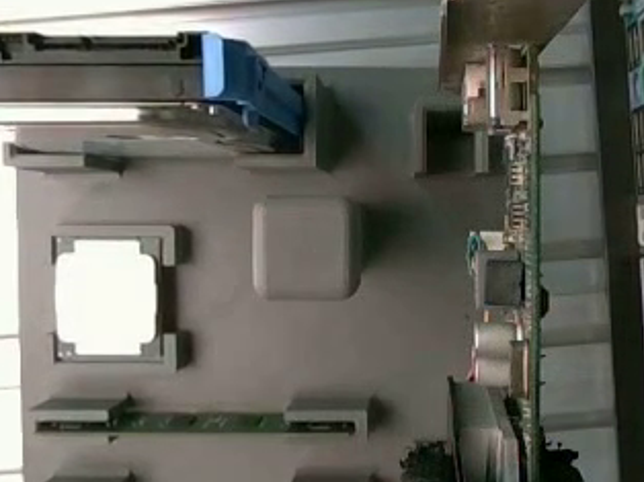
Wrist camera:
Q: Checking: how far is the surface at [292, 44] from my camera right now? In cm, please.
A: Somewhere near 37.4 cm.
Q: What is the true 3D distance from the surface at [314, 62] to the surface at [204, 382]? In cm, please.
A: 15.4 cm or so.
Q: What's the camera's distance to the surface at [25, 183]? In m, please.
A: Looks like 0.386 m.
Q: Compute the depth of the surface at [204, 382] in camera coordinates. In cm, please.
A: 37.8 cm or so.
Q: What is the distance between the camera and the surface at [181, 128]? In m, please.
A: Depth: 0.244 m.
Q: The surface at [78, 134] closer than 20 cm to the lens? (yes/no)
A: no
